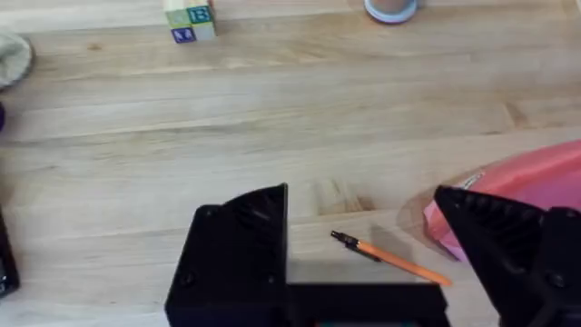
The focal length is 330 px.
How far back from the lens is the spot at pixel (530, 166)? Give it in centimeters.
around 34.1cm
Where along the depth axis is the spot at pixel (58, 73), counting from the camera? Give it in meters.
around 0.483m
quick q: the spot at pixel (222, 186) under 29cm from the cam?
no
